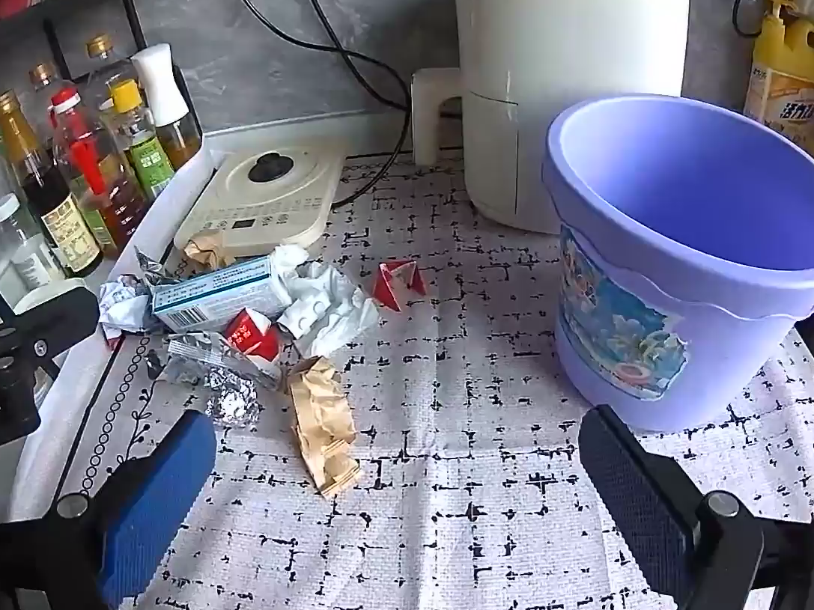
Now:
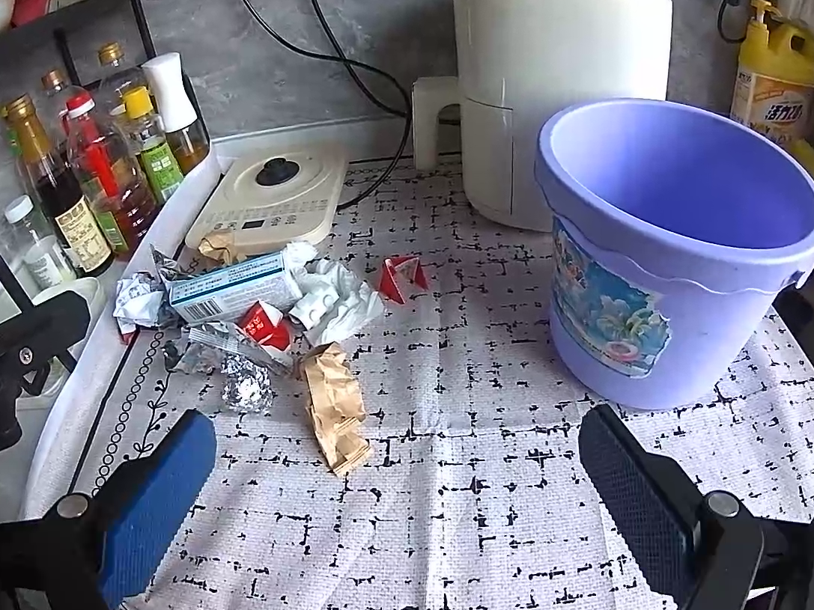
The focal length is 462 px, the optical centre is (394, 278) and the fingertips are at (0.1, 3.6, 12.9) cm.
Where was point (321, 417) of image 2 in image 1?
[308, 437]
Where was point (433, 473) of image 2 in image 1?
[426, 498]
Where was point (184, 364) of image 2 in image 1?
[167, 375]
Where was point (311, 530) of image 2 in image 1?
[297, 555]
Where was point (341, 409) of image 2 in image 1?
[329, 428]
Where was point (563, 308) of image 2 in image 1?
[570, 324]
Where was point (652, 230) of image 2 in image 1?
[670, 245]
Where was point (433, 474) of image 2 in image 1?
[427, 500]
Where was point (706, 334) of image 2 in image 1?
[726, 359]
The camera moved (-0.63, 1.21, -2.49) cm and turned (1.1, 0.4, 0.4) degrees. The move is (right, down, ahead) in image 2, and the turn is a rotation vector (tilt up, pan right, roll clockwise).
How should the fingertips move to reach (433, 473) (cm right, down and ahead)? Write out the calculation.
Same point in image 1: (426, 498)
Lens distortion: too large to triangulate
Depth by eye ≈ 28.0 cm
Right of the camera ≈ 2.5 cm
Down from the camera ≈ 12.6 cm
From the fingertips = (right, down, depth) − fingertips = (2.5, 12.6, 28.0) − (0.1, 3.6, 12.9) = (2.4, 9.0, 15.1) cm
Between the fingers? no
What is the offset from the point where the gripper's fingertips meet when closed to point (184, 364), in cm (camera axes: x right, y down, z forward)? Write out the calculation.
Same point in image 1: (167, 375)
Lens distortion: too large to triangulate
Depth by eye ≈ 33.7 cm
Right of the camera ≈ -16.8 cm
Down from the camera ≈ 6.9 cm
From the fingertips = (right, down, depth) − fingertips = (-16.8, 6.9, 33.7) − (0.1, 3.6, 12.9) = (-16.9, 3.3, 20.8) cm
Between the fingers? no
